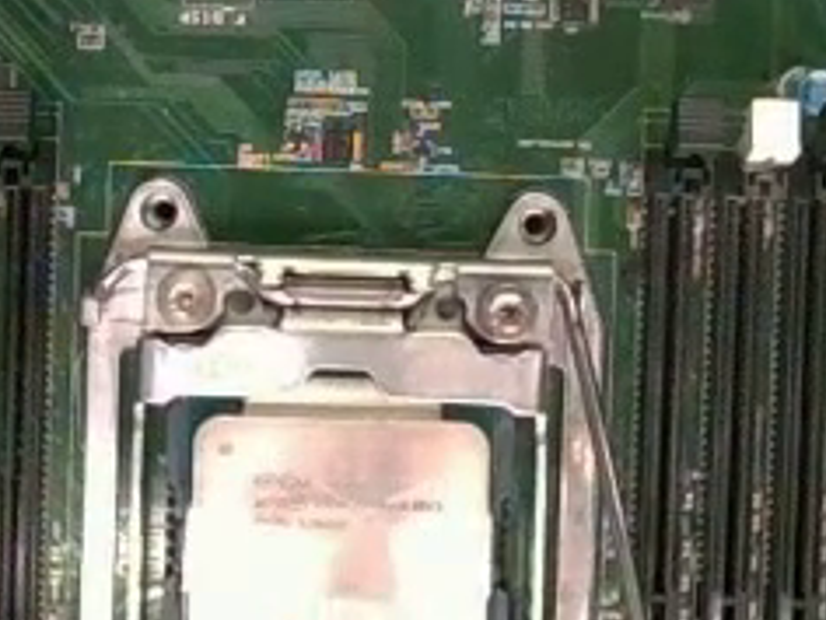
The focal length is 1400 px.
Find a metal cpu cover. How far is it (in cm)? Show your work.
Location: (341, 443)
Edges: (85, 500), (596, 511)
Size in the image = √((596 − 85)² + (511 − 500)²) = 511 px
Actual size ≈ 7.5 cm
Distance = focal length × actual size / size in the image = 1400 × 7.5 / 511 = 20.5 cm
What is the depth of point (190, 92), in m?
0.207
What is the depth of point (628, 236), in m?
0.205
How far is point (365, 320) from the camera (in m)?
0.200
